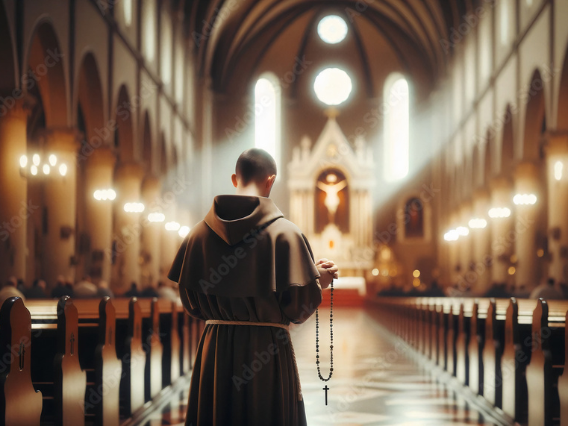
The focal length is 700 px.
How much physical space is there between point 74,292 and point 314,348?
16.3 ft

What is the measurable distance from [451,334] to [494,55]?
14.9 m

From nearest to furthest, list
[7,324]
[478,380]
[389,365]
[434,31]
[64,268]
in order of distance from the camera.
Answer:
1. [7,324]
2. [478,380]
3. [389,365]
4. [64,268]
5. [434,31]

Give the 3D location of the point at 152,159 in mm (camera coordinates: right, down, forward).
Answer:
(-3955, -1620, 21280)

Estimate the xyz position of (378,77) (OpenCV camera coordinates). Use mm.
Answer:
(4510, -6513, 33412)

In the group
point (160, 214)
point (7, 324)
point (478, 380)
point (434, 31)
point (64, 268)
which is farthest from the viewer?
point (434, 31)

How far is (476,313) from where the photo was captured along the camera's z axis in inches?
273

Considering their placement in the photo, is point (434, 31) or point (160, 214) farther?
point (434, 31)

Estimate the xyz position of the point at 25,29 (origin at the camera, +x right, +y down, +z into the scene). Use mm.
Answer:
(-4299, -3051, 11810)

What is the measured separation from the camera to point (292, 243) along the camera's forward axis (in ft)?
9.36

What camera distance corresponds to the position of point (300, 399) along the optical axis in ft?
9.92

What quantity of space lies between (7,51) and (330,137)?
71.4 ft

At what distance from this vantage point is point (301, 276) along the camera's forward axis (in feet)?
9.20

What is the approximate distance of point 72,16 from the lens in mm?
13868

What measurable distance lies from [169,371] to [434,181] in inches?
1013

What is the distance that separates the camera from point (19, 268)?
1197 centimetres

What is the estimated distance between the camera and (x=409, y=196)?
3214cm

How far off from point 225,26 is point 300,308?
28460 mm

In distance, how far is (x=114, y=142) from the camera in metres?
18.8

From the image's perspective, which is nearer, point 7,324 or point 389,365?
point 7,324

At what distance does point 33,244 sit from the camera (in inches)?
744

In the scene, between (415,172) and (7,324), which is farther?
(415,172)

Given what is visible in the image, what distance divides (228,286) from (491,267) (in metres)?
20.3
